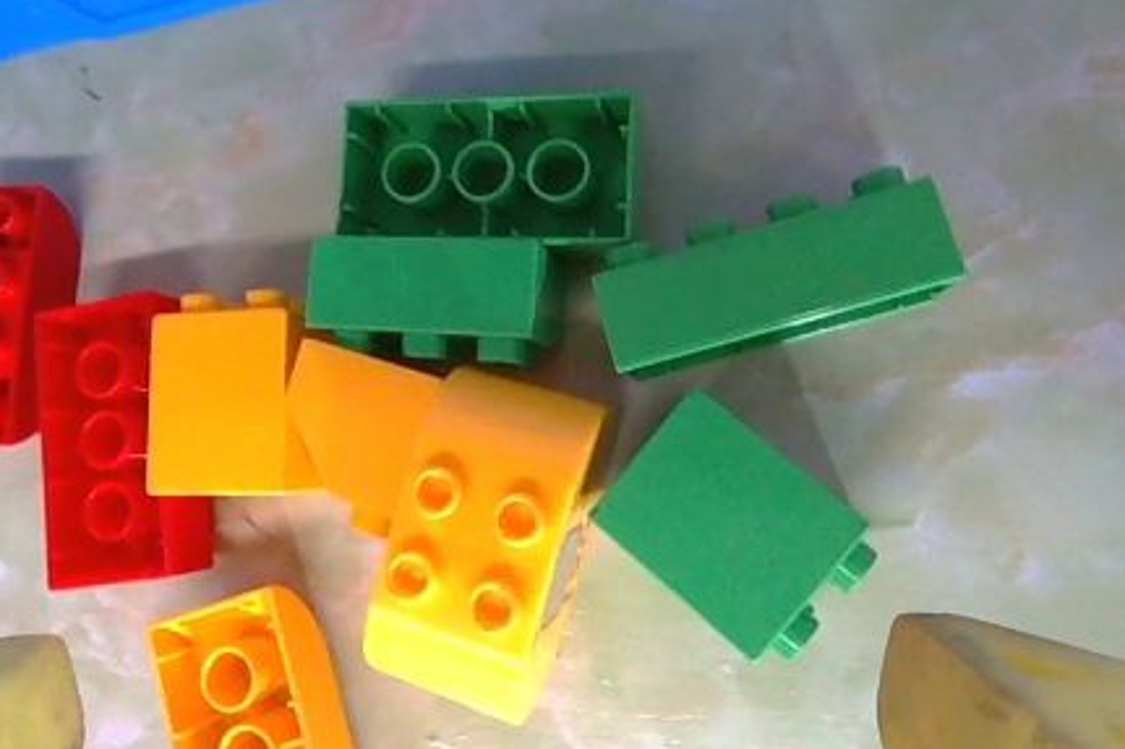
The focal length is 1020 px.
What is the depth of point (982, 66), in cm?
21.0
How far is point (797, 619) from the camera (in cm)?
17.9
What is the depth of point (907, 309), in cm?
20.6
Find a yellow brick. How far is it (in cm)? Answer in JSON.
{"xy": [486, 538], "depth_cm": 18.4}
